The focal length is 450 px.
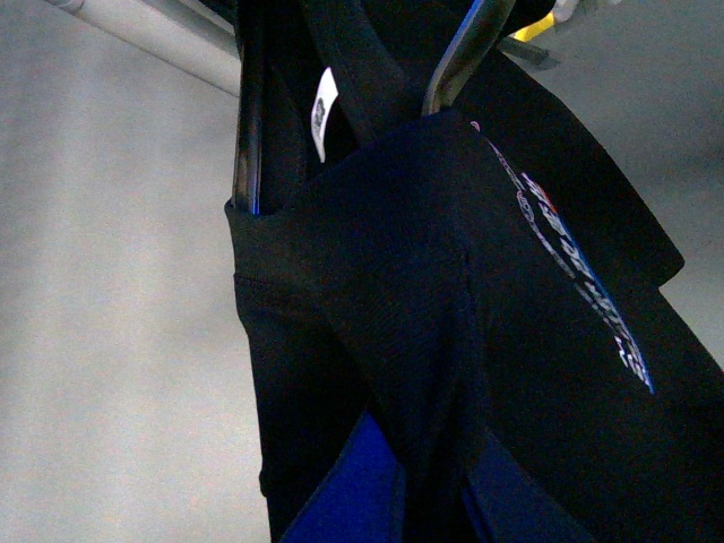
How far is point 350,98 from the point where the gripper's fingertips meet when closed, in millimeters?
65

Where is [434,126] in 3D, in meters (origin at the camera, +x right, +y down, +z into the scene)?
(0.015, -0.030, 0.090)

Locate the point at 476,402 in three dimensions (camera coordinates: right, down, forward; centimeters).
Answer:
(1.8, 1.9, 6.9)

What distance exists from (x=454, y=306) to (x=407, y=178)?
26mm

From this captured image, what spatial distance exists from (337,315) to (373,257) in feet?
0.04

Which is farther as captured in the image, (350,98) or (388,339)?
(350,98)

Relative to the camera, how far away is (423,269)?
0.07 metres

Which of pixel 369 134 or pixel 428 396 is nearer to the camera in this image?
pixel 428 396

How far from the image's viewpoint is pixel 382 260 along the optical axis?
0.251ft

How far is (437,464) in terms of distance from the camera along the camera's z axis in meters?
0.07

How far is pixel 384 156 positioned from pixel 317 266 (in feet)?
0.08

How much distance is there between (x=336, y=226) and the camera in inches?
3.36

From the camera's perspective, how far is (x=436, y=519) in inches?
2.73

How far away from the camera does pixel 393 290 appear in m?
0.07

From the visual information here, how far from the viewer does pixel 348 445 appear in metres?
0.07

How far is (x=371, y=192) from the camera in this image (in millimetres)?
84

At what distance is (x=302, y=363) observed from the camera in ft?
0.41

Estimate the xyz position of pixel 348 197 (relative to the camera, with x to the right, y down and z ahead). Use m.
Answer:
(-0.002, -0.015, 0.086)

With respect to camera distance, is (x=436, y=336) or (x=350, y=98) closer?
(x=436, y=336)

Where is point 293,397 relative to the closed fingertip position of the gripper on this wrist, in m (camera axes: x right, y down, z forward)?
(-0.029, 0.014, 0.022)
